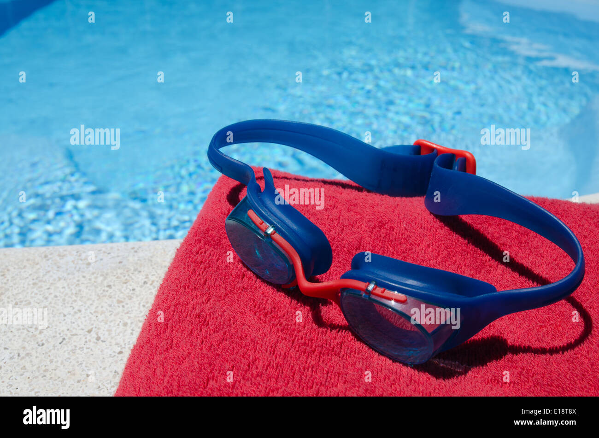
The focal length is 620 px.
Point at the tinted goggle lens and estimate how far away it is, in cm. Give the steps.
Position in the image: (393, 326)
Endpoints: (341, 303), (440, 346)
Size in pixels = √((440 − 341)² + (346 − 303)²) = 108 px
Real size ≈ 5.4 cm
Distance = focal length × real size / size in pixels = 620 × 5.4 / 108 = 31.0 cm
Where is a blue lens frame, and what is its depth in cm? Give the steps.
Position in the image: (257, 248)
Endpoints: (231, 212), (287, 283)
Size in pixels = √((287 − 231)² + (283 − 212)²) = 90 px
Real size ≈ 5.1 cm
Distance = focal length × real size / size in pixels = 620 × 5.1 / 90 = 35.1 cm
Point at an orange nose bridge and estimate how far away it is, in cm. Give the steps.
Position in the image: (326, 285)
Endpoints: (247, 215), (403, 302)
Size in pixels = √((403 − 247)² + (302 − 215)²) = 179 px
Real size ≈ 9.2 cm
Distance = focal length × real size / size in pixels = 620 × 9.2 / 179 = 31.9 cm
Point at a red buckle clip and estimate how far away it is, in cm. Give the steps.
Position in the image: (445, 150)
Endpoints: (414, 141), (475, 163)
Size in pixels = √((475 − 414)² + (163 − 141)²) = 65 px
Real size ≈ 4.3 cm
Distance = focal length × real size / size in pixels = 620 × 4.3 / 65 = 41.0 cm
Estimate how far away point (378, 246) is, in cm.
37.3
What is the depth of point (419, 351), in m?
0.31
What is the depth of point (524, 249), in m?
0.37
